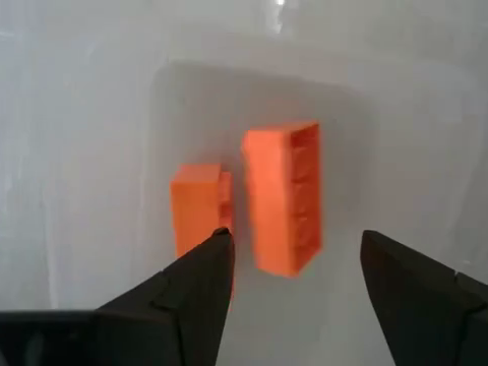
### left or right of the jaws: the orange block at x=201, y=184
left

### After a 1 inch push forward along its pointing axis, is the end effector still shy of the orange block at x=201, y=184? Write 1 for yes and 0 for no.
0

